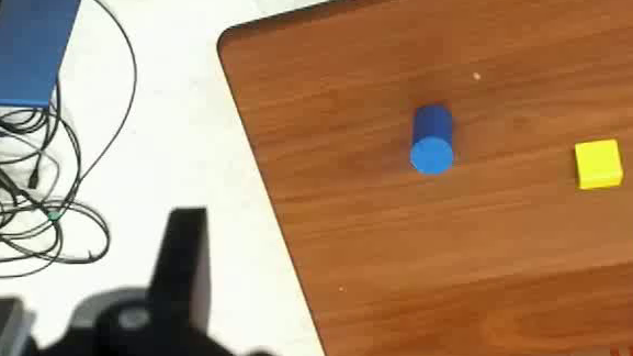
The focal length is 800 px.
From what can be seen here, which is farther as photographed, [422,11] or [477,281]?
[477,281]

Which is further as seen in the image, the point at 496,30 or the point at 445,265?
the point at 445,265

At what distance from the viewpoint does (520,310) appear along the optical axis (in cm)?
72.3

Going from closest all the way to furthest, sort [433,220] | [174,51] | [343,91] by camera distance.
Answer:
[343,91], [433,220], [174,51]

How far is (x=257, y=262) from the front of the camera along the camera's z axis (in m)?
1.784

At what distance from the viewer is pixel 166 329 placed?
0.369 ft

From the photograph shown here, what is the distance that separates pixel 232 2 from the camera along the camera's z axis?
148.6cm

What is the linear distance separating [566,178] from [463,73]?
0.405 feet

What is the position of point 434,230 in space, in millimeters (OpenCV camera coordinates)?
(101, 44, 694)

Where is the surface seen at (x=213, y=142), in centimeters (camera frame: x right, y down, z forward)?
(-21.3, -7.4, 164.9)

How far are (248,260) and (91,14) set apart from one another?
0.626 metres

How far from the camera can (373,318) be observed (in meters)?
0.752

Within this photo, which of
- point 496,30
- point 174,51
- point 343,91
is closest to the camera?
point 496,30

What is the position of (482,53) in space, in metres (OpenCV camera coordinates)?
(0.125, -0.094, 0.608)

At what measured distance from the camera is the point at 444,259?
707 mm

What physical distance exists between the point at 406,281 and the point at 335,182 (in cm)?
11.6

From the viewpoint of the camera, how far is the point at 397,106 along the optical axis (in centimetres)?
64.1

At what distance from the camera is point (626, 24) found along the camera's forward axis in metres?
0.582

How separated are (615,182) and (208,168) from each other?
1.151 m

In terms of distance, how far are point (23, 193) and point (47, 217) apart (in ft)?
0.248

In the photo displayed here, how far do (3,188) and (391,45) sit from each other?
1370 millimetres

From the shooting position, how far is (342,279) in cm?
73.4

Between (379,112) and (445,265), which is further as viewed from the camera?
(445,265)
